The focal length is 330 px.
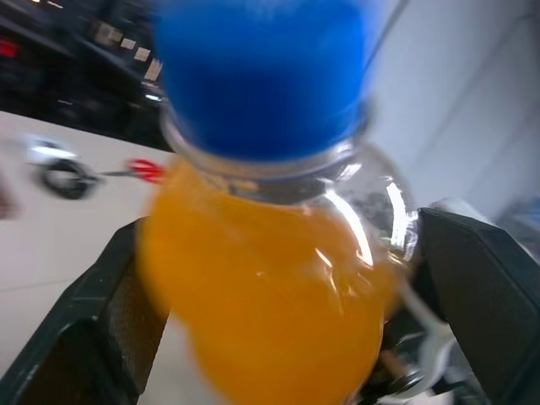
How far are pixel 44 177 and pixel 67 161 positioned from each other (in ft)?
0.229

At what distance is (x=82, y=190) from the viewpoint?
440mm

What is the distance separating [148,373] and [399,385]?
0.135 m

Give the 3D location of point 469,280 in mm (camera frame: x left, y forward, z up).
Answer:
(-43, 71, -17)

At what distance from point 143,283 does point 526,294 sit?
7.2cm

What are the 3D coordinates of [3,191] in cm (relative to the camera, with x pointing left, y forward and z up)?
(28.9, 35.7, 1.3)

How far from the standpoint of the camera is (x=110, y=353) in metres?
0.061

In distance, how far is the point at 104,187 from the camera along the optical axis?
47.5cm

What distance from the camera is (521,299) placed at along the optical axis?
0.190 ft

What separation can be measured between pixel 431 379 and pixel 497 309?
119mm

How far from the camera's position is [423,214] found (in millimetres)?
85

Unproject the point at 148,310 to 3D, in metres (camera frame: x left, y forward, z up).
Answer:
(0.026, 0.071, -0.023)

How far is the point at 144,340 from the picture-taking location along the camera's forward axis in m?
0.070

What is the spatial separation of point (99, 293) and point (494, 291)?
75 mm

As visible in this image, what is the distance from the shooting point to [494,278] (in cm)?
6.4

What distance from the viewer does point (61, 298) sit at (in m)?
0.059

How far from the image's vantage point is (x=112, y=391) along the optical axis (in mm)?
63
